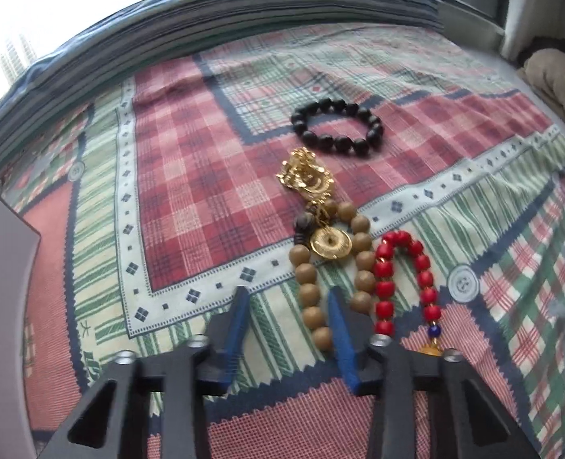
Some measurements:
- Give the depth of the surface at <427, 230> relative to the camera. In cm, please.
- Looks like 13.8 cm.
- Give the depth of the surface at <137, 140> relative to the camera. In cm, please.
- Looks like 20.7 cm.
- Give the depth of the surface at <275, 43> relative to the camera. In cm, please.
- Looks like 29.1 cm.
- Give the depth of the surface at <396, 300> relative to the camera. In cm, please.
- Looks like 12.1 cm.
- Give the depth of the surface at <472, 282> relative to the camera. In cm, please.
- Looks like 11.9 cm.
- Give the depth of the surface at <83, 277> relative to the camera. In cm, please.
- Looks like 13.7 cm.
